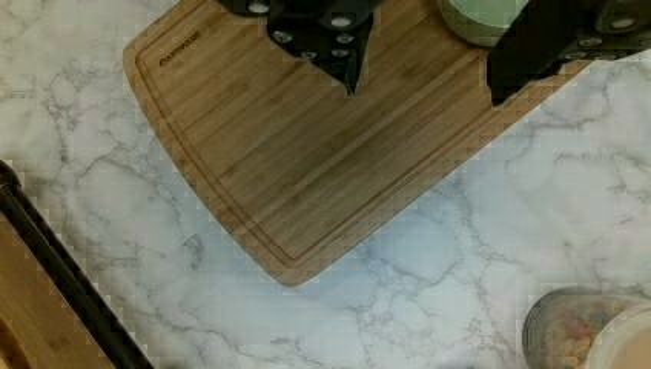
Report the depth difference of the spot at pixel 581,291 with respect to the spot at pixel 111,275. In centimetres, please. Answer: -6.4 centimeters.
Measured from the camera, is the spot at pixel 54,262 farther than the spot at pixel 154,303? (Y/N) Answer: N.
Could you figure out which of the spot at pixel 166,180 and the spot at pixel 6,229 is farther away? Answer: The spot at pixel 166,180.
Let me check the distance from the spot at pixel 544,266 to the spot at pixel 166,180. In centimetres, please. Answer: 36.0 centimeters.
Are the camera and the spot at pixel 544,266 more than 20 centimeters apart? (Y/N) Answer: Y.
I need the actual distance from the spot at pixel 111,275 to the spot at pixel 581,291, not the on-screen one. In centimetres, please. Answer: 42.4 centimeters.
